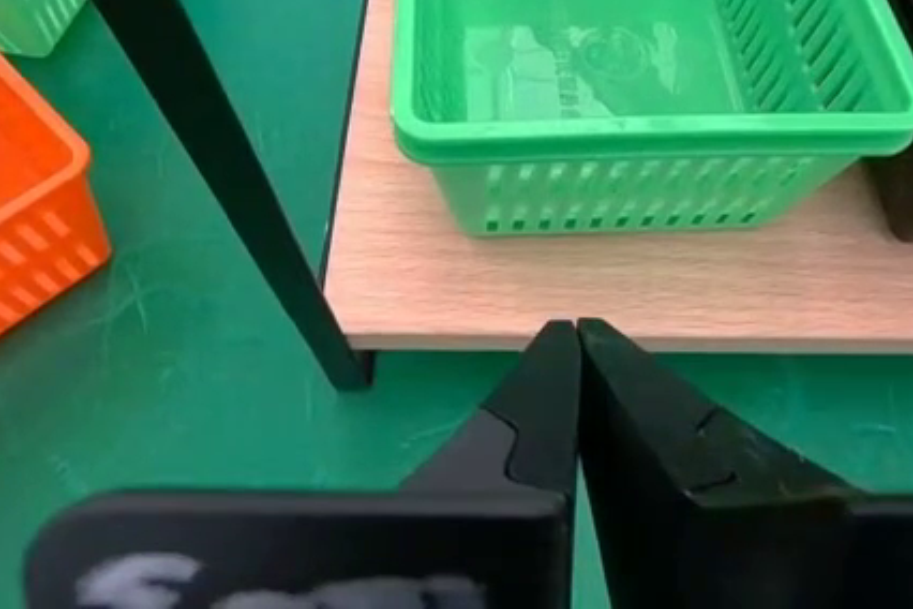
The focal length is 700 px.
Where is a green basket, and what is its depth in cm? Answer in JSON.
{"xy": [656, 69], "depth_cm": 22.2}
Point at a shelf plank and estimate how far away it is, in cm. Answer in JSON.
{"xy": [804, 286], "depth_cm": 19.2}
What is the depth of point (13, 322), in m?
0.221
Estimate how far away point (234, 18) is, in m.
0.300
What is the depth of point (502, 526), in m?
0.035
